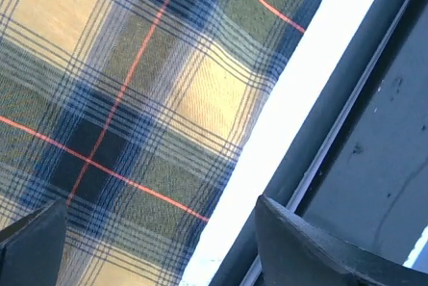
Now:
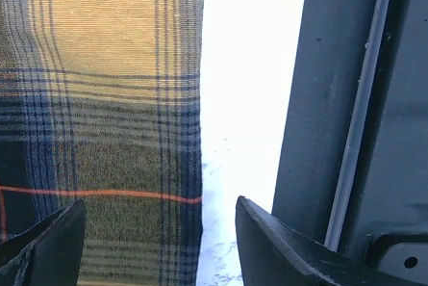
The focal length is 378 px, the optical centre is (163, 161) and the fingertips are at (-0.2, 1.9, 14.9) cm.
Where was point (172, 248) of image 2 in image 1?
[178, 245]
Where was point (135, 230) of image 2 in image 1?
[159, 225]
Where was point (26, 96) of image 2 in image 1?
[142, 114]
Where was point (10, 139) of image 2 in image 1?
[119, 134]
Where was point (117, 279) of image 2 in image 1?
[137, 254]
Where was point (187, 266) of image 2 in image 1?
[184, 259]
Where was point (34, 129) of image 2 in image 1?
[135, 135]
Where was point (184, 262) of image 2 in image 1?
[183, 256]
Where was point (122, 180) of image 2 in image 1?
[169, 190]
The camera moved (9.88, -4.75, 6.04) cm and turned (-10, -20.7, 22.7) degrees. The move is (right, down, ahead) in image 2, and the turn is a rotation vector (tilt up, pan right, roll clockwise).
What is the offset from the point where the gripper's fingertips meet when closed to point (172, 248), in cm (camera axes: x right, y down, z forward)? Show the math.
Same point in image 1: (178, 245)
Lens distortion: small
With the camera's turn undone = (178, 245) rotated by (10, 20.7, -22.7) degrees = (339, 142)
Shift in x = 339 - 172 = 167 px
Pixels from centre = 339 - 163 = 176 px
Depth = (focal length * move right - pixels from centre * move ahead) / shift = (378 * 9.88 - 176 * 6.04) / 167 = (3734.64 - 1063.04) / 167 = 2671.6 / 167 = 16.0 cm
Right of the camera = (x - centre x) * depth / focal length = (172 - 163) * 16.0 / 378 = 0.4 cm
Down from the camera = (y - centre y) * depth / focal length = (248 - 161) * 16.0 / 378 = 3.7 cm
From the fingertips = (right, down, depth) - fingertips = (0.4, 3.7, 16.0) - (-0.2, 1.9, 14.9) = (0.6, 1.8, 1.1) cm
Would closing now pinch that exact spot? no
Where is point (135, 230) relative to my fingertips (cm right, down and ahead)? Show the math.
Same point in image 1: (159, 225)
Lens distortion: small
With the camera's turn undone = (159, 225) rotated by (10, 20.7, -22.7) degrees = (311, 130)
Shift in x = 311 - 135 = 176 px
Pixels from centre = 311 - 163 = 148 px
Depth = (focal length * move right - pixels from centre * move ahead) / shift = (378 * 9.88 - 148 * 6.04) / 176 = (3734.64 - 893.92) / 176 = 2840.72 / 176 = 16.1 cm
Right of the camera = (x - centre x) * depth / focal length = (135 - 163) * 16.1 / 378 = -1.2 cm
Down from the camera = (y - centre y) * depth / focal length = (230 - 161) * 16.1 / 378 = 2.9 cm
From the fingertips = (right, down, depth) - fingertips = (-1.2, 2.9, 16.1) - (-0.2, 1.9, 14.9) = (-1.0, 1.0, 1.2) cm
Would closing now pinch that exact spot? maybe
